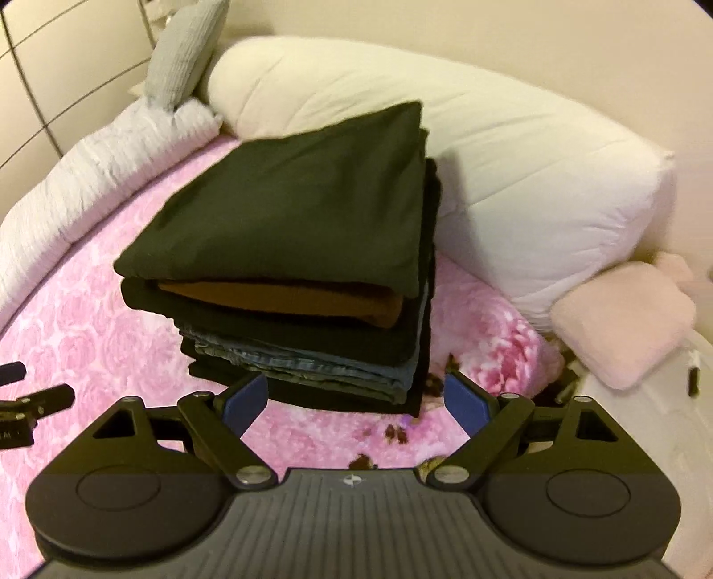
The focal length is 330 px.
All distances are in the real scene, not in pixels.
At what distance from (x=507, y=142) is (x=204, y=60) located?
2.885 ft

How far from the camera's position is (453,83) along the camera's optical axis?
0.399 metres

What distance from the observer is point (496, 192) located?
400 mm

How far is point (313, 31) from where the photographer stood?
615 millimetres

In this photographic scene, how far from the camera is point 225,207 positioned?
31.2 centimetres

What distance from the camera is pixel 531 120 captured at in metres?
0.346

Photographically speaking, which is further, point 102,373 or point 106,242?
point 106,242

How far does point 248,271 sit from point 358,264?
98 millimetres

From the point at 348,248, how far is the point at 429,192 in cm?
14.7

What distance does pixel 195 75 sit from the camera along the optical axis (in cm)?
71.6

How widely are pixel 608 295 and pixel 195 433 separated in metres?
0.484

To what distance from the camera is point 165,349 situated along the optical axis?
494mm

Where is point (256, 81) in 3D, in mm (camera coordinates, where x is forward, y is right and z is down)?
(628, -234, -524)

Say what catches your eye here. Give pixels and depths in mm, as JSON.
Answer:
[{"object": "cream bolster", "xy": [513, 146], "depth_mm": 366}, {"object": "pink bedspread", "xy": [75, 321], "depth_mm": 555}]

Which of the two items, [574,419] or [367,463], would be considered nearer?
[574,419]

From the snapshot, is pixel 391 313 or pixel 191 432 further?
pixel 391 313

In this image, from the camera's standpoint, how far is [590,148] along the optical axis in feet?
1.018

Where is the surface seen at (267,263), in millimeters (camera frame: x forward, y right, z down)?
(273, -75, -36)
